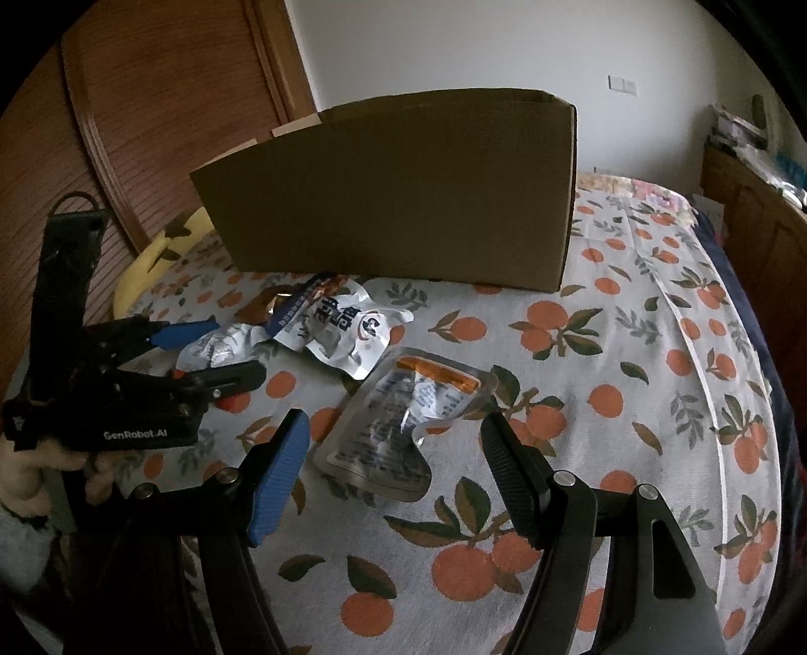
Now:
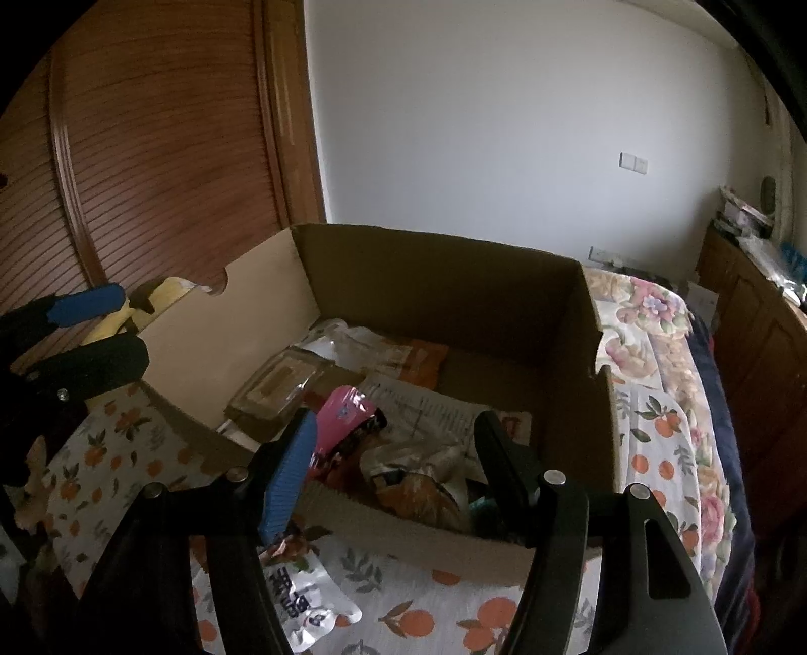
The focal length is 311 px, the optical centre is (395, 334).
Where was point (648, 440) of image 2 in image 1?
[645, 223]
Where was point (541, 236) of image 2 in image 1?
hidden
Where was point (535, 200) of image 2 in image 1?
hidden
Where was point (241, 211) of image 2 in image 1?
hidden
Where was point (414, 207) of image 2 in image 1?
hidden
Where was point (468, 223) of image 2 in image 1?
hidden
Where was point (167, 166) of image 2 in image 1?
[187, 124]
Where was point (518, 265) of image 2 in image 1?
[497, 101]
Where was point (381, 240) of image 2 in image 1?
[393, 104]
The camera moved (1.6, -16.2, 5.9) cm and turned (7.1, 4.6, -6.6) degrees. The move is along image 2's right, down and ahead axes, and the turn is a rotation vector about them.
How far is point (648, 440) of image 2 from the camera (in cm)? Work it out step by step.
In image 1: (645, 223)
Lens distortion: too large to triangulate
Depth by eye ≈ 21.5 cm
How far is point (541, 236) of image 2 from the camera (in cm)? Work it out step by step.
In image 1: hidden, so can't triangulate
Depth by eye ≈ 164.7 cm
